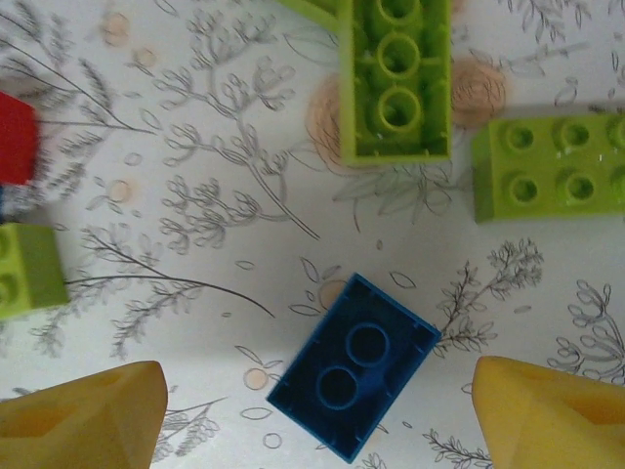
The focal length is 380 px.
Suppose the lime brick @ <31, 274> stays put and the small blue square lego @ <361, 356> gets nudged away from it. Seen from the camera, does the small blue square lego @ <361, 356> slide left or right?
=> right
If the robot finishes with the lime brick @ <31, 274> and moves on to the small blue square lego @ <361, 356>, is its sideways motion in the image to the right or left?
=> right
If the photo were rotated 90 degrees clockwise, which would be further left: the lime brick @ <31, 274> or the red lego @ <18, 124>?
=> the lime brick
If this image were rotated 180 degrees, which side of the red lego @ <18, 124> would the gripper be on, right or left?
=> left
